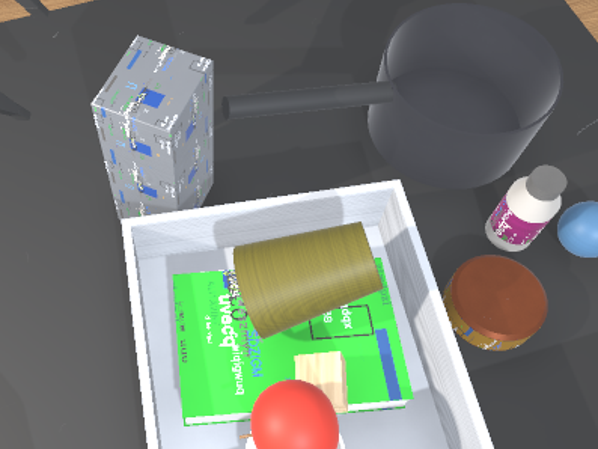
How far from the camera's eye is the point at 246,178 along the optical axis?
0.741 meters

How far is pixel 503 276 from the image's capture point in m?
0.676

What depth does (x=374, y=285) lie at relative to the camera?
1.867 feet

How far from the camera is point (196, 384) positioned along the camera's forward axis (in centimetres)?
59.2

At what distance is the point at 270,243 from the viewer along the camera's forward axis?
58.1cm

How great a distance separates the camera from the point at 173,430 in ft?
1.973

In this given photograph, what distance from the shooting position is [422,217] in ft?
2.428

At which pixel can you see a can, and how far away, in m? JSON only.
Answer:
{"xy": [494, 302], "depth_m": 0.662}

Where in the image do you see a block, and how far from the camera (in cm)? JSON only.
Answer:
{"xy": [326, 375], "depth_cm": 57.7}

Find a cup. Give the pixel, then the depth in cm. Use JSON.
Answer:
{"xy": [305, 276], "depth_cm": 55.8}

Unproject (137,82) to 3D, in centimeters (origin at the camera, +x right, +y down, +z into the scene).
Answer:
(-13.1, -11.6, 55.3)

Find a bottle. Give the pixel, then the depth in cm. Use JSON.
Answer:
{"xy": [526, 208], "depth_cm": 67.2}

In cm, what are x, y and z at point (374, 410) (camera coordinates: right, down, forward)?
(6.4, 16.4, 63.2)

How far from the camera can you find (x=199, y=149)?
63.2 cm
